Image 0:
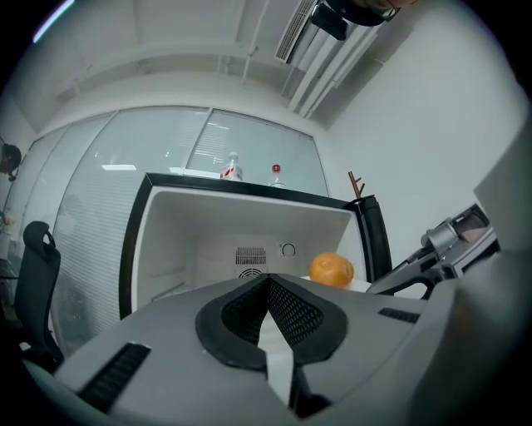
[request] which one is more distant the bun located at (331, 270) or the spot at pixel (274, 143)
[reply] spot at pixel (274, 143)
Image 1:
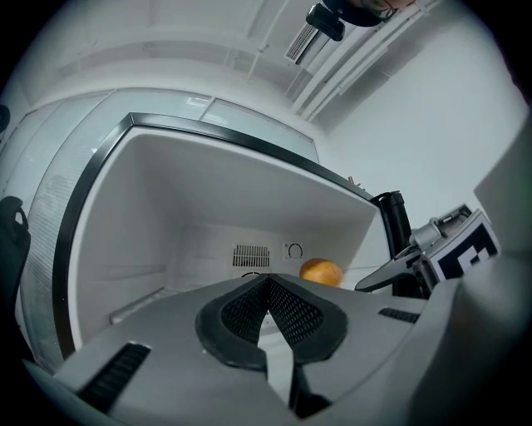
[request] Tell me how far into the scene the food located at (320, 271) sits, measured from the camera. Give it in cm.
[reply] 16.9
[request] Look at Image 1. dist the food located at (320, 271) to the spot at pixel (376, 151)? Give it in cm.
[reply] 123.9
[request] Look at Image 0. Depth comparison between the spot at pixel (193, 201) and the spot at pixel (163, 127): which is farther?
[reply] spot at pixel (163, 127)
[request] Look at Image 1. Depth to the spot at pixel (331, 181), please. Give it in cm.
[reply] 14.4
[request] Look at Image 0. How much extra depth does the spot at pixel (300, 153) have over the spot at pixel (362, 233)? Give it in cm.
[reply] 83.0
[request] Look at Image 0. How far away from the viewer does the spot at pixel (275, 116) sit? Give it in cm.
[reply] 112.7
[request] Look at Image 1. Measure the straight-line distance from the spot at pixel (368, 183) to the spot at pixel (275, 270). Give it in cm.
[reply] 109.8
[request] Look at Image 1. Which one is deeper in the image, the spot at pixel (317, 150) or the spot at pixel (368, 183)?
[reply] spot at pixel (317, 150)
